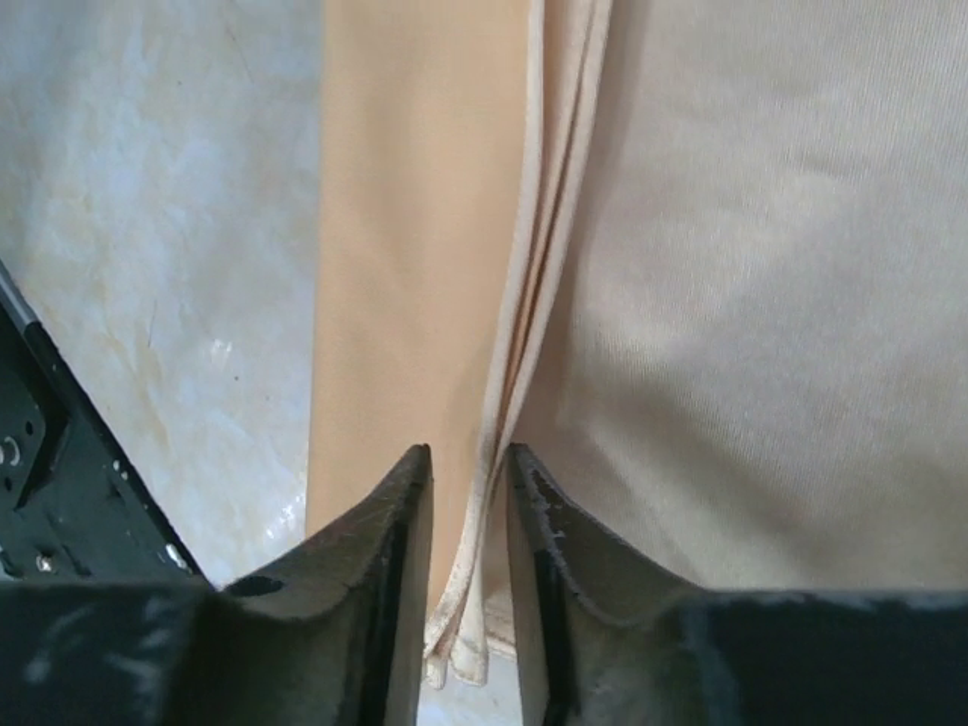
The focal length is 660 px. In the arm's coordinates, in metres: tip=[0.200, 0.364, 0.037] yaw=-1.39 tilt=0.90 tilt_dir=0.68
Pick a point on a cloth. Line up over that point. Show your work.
Cloth: at (819, 397)
Going straight down, the gripper lands at: (501, 445)
Error right in the image ≈ 0.069 m
Error up in the image ≈ 0.017 m
Image right, in the arm's axes = (cos(yaw), sin(yaw)) = (cos(-1.39), sin(-1.39)) = (0.180, -0.984)
Image up, in the arm's axes = (-sin(yaw), cos(yaw)) = (0.984, 0.180)
Move = error right * image right + error up * image up = 0.069 * (0.180, -0.984) + 0.017 * (0.984, 0.180) = (0.029, -0.065) m
Goal = tip + move = (0.200, 0.364) + (0.029, -0.065) = (0.229, 0.299) m
Length of the move = sqrt(0.029^2 + (-0.065)^2) = 0.071 m
Lined up before moving (within 0.02 m)? 0.071 >= 0.02, so no
